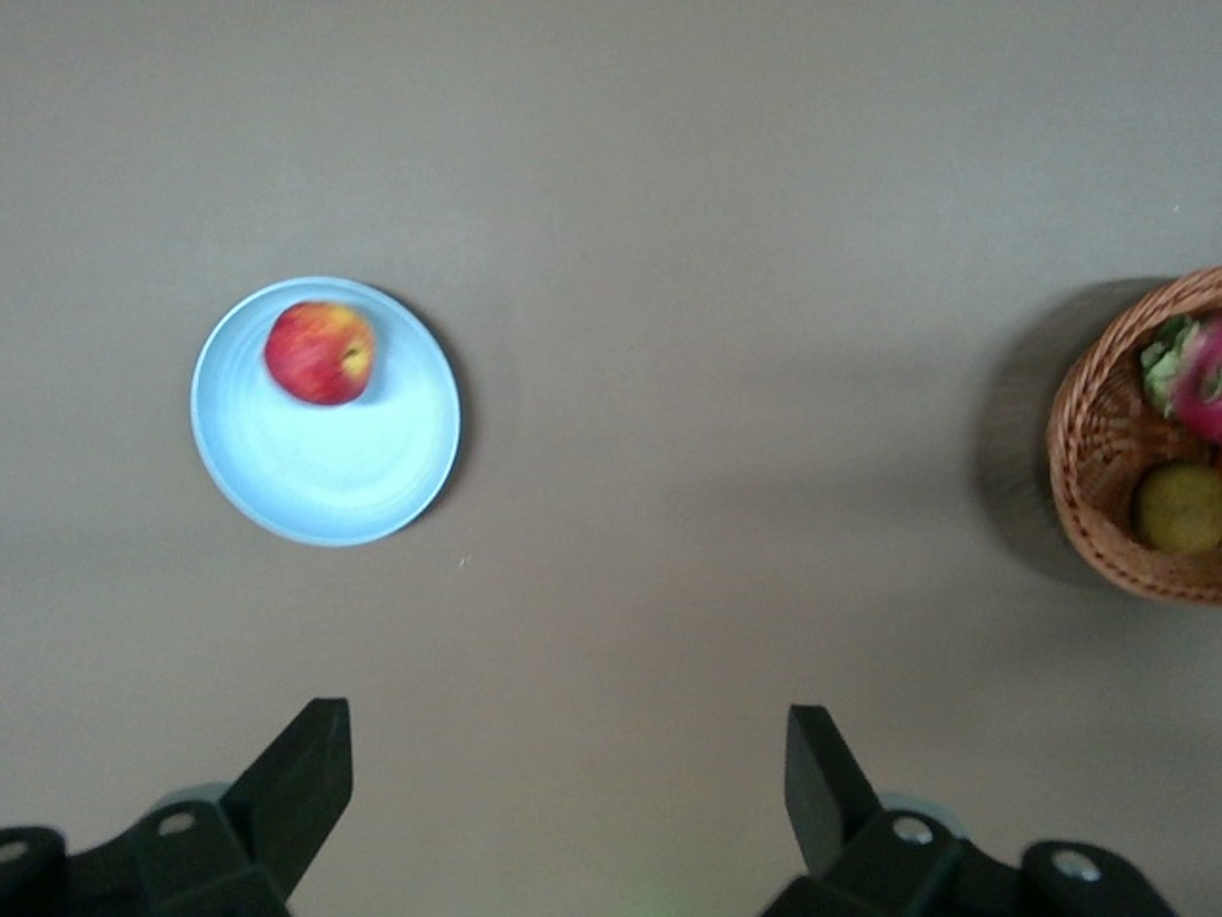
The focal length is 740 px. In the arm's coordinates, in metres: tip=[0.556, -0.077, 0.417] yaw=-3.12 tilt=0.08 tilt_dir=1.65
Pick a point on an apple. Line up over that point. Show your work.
Apple: pixel (319, 348)
Spot straight below the gripper: (601, 455)
Offset right in the image ≈ -0.188 m
Offset up in the image ≈ 0.087 m
Image right, in the arm's axes = (cos(yaw), sin(yaw)) = (cos(-3.12), sin(-3.12)) = (-1.000, -0.022)
Image up, in the arm's axes = (-sin(yaw), cos(yaw)) = (0.022, -1.000)
Move = offset right * image right + offset up * image up = -0.188 * (-1.000, -0.022) + 0.087 * (0.022, -1.000) = (0.190, -0.083) m
New position = tip + move = (0.556, -0.077) + (0.190, -0.083) = (0.746, -0.160) m
Distance to move = sqrt(0.190^2 + (-0.083)^2) = 0.207 m
Already lined up (within 0.02 m)? 0.207 >= 0.02, so no
